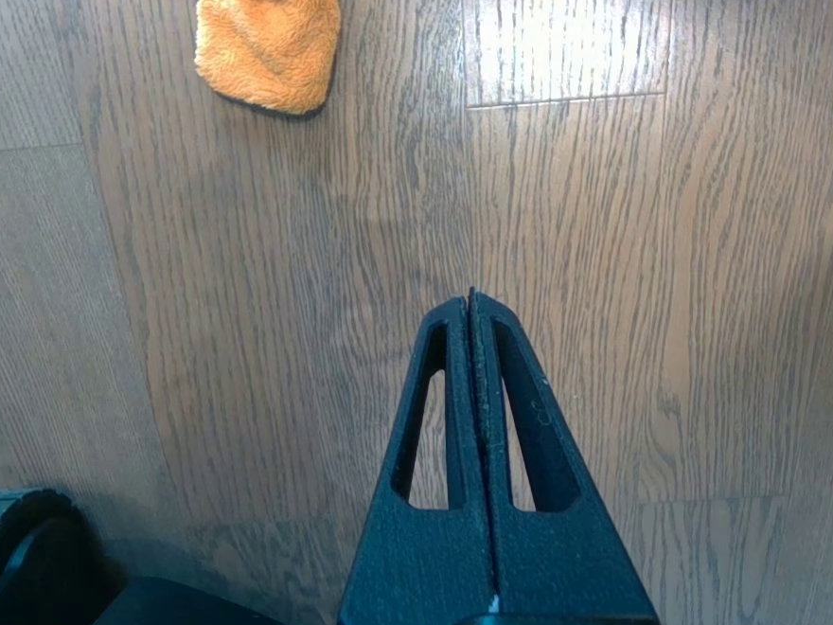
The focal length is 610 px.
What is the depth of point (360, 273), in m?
0.426
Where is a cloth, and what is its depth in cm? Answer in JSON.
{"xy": [267, 36], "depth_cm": 34.3}
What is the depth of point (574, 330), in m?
0.440
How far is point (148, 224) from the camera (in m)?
0.418
